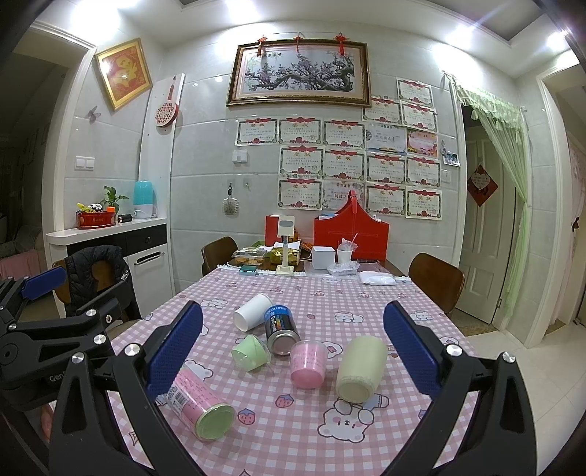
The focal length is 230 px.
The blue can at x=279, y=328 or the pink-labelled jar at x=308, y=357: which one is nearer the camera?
The pink-labelled jar
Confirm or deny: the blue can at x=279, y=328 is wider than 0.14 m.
No
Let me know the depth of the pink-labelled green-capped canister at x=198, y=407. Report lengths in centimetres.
19.3 cm
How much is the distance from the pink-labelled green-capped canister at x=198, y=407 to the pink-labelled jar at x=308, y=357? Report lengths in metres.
0.190 m
